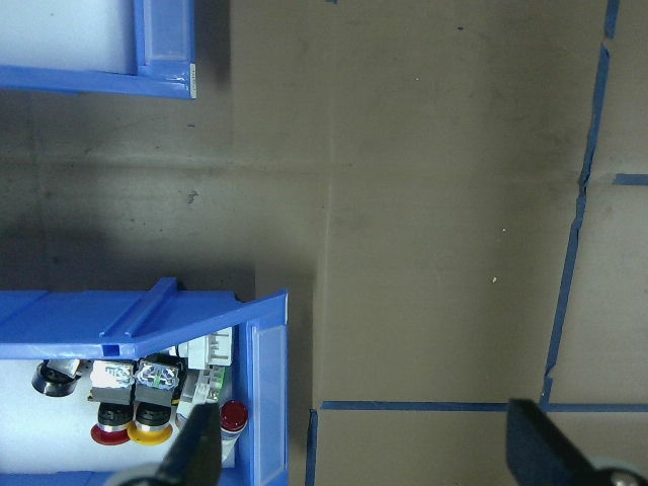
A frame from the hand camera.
**At what distance from the camera does pixel <490, 387> appear?
a. 18.9 in
b. 69.9 in
c. 36.3 in**
a. 18.9 in

**Using depth, how far is pixel <28, 71> from pixel <547, 458>?
a. 19.8 in
b. 47.9 in
c. 12.7 in
d. 30.8 in**
c. 12.7 in

**Range to pixel <28, 71>?
a. 19.6 in
b. 10.9 in**
b. 10.9 in

**For this image, determine the depth of pixel <494, 320>.
a. 32.7 in
b. 18.1 in**
b. 18.1 in

**Of the two, pixel <132, 271> and pixel <116, 45>, which one is farther back?
a. pixel <116, 45>
b. pixel <132, 271>**
b. pixel <132, 271>

**Does pixel <547, 458> sit beyond the 3 in mark from the camera?
a. Yes
b. No**
a. Yes

**Could you tell me how far apart pixel <107, 423> and pixel <490, 387> really are?
a. 7.3 in
b. 3.8 in
c. 1.9 in
d. 14.3 in**
d. 14.3 in

